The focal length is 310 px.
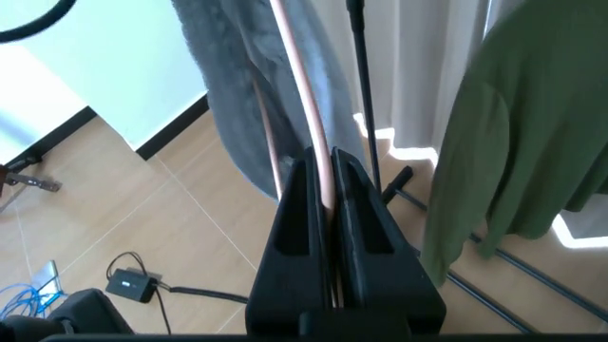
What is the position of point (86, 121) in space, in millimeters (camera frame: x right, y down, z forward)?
(-1458, -354, 2090)

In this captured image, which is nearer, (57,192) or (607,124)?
(607,124)

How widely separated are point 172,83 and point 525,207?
5.855 ft

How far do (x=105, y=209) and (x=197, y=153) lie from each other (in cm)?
55.8

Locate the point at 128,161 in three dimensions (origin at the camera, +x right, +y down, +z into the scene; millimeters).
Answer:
(-963, -67, 1723)

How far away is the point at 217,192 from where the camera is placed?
1411 millimetres

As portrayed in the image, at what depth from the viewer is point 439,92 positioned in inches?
34.88

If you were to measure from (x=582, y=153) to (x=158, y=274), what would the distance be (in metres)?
1.391

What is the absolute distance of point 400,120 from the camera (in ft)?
3.460

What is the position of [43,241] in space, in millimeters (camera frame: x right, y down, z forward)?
(-1357, 362, 1614)

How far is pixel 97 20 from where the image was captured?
139.4 cm

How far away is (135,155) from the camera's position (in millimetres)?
1726

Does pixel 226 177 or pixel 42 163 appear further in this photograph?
pixel 42 163

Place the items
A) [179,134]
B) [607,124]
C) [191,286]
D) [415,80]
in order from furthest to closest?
[179,134], [191,286], [415,80], [607,124]

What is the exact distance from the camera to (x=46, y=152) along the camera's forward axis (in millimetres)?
2027

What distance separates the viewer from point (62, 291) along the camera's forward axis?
1393mm

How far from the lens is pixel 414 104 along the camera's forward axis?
3.171ft

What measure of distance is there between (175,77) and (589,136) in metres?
1.840

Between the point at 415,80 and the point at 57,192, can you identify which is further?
the point at 57,192

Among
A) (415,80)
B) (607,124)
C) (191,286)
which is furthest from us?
(191,286)

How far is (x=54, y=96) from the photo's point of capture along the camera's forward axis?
6.279ft

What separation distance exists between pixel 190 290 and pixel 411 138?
40.23 inches

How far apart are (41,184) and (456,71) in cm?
219.4
